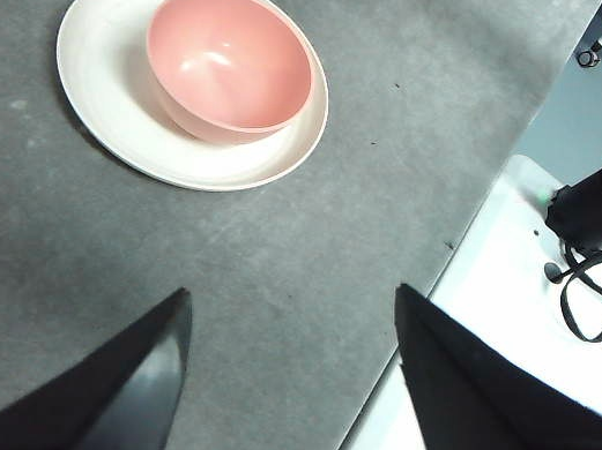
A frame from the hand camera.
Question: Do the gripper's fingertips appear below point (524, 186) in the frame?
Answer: yes

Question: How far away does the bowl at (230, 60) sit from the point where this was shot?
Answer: 16.5 in

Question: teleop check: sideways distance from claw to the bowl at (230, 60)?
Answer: 2.1 in left

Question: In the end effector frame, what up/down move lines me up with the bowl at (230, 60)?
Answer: 0.4 in up

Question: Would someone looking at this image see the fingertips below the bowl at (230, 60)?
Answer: yes

